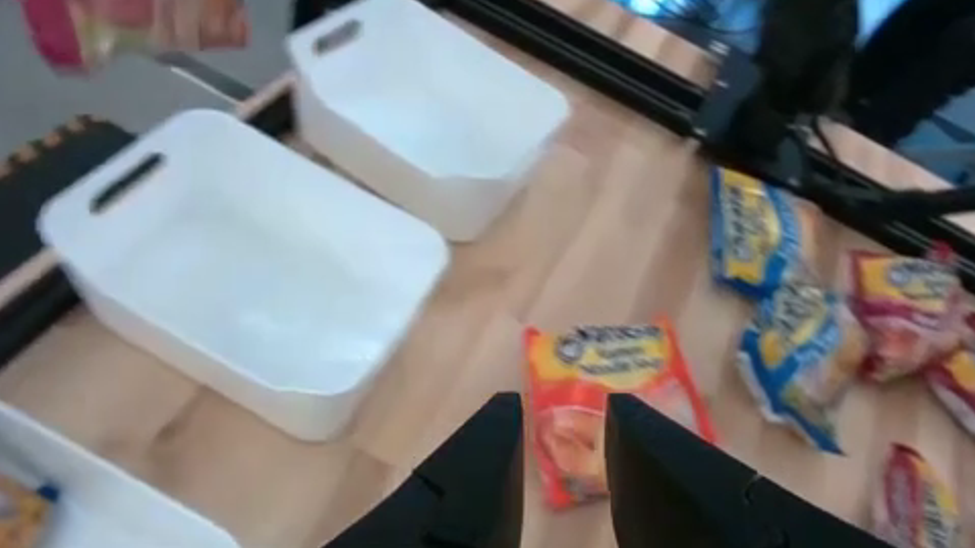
Q: Looking at the image, is the orange Maruchan packet @ [593, 361] situated on the gripper's left or right?
A: right
Q: Tell me how much farther the gripper must advance to line up with the orange Maruchan packet @ [593, 361]. In centimetres, please. Number only.
A: 30.5
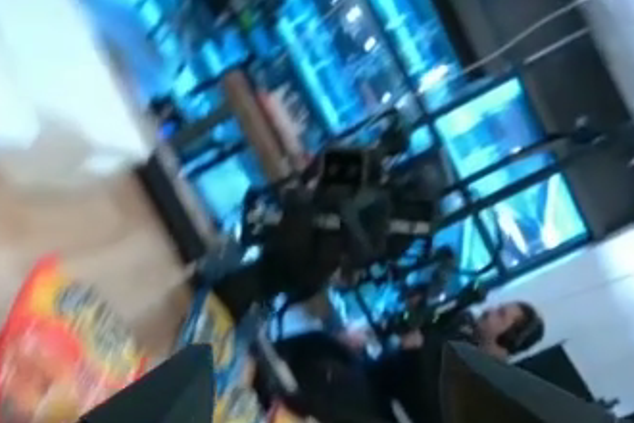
Q: Looking at the image, is the orange Maruchan packet @ [60, 360] situated on the gripper's left or right?
A: left
Q: Tell me how much farther the gripper must advance to line up with the orange Maruchan packet @ [60, 360]. In centimetres, please. Number only.
A: 24.4
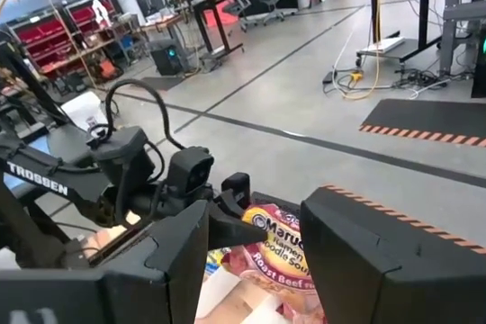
Q: Looking at the image, is the packet @ [266, 262] situated on the gripper's left or right?
A: right
Q: Tell me how much farther the gripper must advance to line up with the packet @ [266, 262]. In centimetres, please. Number only.
A: 16.8
